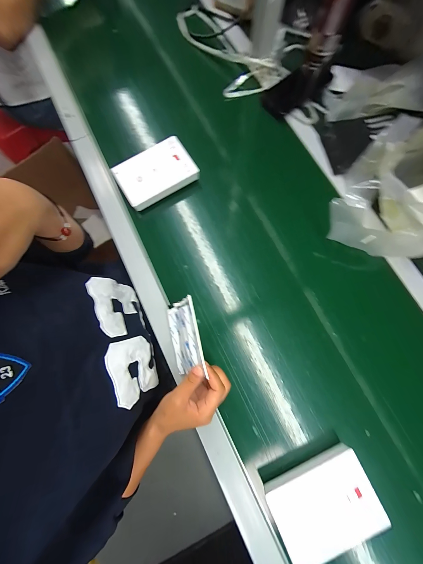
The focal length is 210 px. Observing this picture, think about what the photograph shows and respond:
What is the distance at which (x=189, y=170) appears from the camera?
40.9cm

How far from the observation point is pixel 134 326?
312 mm

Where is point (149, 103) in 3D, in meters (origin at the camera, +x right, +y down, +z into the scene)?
(-0.272, -0.786, 0.916)

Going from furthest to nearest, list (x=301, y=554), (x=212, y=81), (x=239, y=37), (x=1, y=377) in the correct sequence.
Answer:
(x=212, y=81) → (x=239, y=37) → (x=301, y=554) → (x=1, y=377)

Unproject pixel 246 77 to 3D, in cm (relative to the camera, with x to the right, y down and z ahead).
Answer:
(7.7, -44.8, 45.5)

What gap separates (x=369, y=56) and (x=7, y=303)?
0.85 meters

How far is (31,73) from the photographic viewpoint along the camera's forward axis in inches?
26.87

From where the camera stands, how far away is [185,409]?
0.857 feet

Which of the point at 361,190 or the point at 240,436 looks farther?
the point at 361,190

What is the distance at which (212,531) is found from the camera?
0.96 metres

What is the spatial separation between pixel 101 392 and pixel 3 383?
9.5cm

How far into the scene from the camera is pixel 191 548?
0.94 meters

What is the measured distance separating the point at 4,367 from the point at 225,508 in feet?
4.32

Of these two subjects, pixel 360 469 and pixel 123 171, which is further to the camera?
pixel 123 171

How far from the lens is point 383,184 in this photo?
367 mm

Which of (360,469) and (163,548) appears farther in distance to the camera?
(163,548)

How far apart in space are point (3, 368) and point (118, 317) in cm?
13.4

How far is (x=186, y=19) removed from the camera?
533 millimetres

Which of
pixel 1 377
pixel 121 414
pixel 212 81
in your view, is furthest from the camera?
pixel 212 81

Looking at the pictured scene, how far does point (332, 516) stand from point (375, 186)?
0.52 m

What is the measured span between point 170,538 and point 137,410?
4.003 ft

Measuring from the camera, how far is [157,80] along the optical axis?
2.643 ft

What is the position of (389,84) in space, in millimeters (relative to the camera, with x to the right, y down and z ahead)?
(324, -359, 378)
